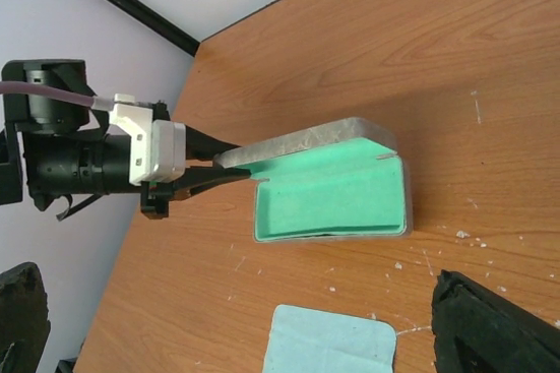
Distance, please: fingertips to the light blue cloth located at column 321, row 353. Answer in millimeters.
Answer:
298 millimeters
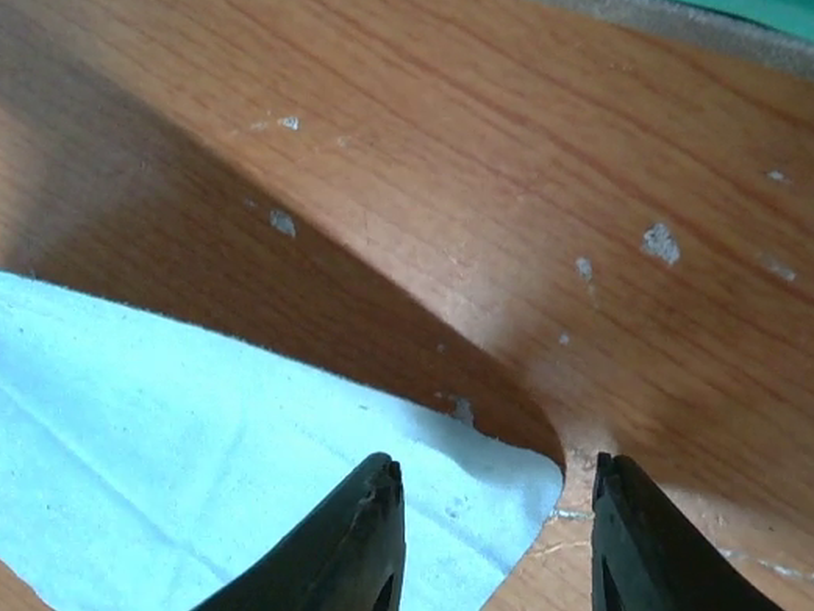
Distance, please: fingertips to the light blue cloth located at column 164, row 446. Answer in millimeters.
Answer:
88 millimeters
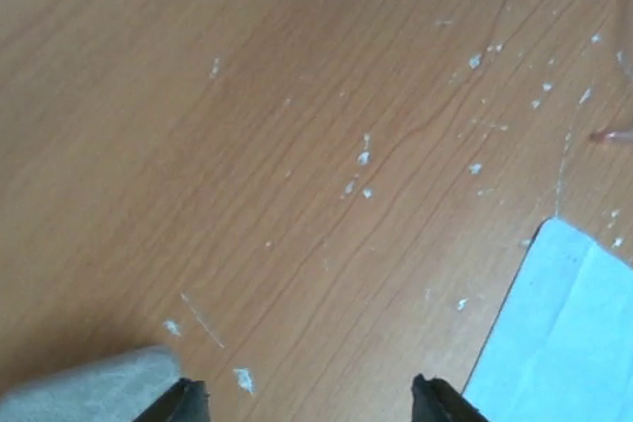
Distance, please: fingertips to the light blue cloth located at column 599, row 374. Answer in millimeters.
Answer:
245 millimeters
